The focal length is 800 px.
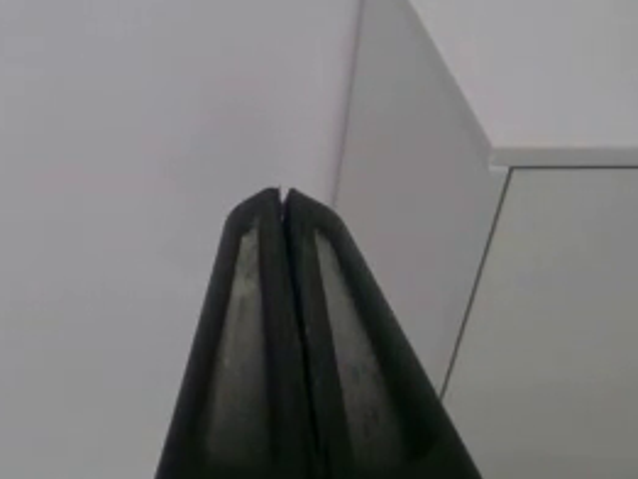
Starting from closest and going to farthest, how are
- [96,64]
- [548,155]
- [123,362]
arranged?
[548,155], [96,64], [123,362]

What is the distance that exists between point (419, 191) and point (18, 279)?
1.219 ft

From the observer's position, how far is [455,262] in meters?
0.35

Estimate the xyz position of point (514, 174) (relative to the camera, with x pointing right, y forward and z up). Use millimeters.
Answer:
(69, 299, 23)

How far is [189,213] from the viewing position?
0.60 metres

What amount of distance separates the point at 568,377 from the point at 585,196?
10.8 cm

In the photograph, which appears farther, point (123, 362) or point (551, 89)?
point (123, 362)

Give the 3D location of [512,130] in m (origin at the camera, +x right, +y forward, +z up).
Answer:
(0.069, 0.306, 0.040)

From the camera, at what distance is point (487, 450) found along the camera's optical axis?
41.3 cm

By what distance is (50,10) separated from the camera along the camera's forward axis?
48.7 cm

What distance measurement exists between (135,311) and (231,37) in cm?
25.7

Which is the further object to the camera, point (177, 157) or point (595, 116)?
point (177, 157)

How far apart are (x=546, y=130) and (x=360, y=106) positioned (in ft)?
0.73

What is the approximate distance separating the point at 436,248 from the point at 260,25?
22.1cm

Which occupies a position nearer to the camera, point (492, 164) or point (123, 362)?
point (492, 164)

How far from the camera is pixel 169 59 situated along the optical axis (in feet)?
1.71

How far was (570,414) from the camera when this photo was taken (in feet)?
1.32

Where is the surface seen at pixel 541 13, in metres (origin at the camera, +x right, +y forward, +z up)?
(0.104, 0.401, 0.108)

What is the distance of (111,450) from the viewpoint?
0.78 m

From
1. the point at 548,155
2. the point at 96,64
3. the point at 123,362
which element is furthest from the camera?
the point at 123,362

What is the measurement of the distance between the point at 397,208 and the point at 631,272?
130 millimetres

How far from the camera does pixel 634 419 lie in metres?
0.42

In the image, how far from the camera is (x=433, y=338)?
0.38m
